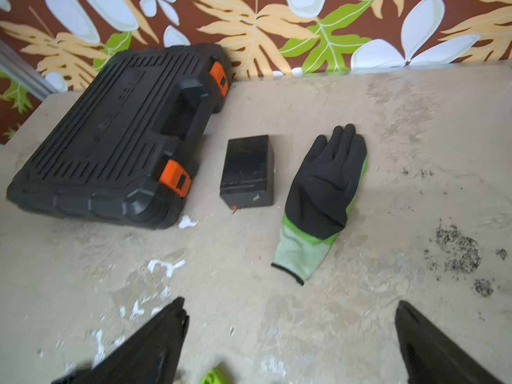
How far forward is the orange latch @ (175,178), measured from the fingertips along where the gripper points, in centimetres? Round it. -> 24
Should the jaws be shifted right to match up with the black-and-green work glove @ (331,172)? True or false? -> True
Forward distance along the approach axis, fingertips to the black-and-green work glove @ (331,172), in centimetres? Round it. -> 24
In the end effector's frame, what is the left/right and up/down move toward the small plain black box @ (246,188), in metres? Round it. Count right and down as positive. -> (-0.06, 0.05)
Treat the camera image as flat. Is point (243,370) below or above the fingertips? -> Below
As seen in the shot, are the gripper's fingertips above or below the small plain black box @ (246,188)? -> Below
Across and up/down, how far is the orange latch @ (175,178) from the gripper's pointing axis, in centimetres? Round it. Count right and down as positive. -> (-17, 4)
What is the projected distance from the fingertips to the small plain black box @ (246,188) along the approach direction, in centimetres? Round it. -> 21
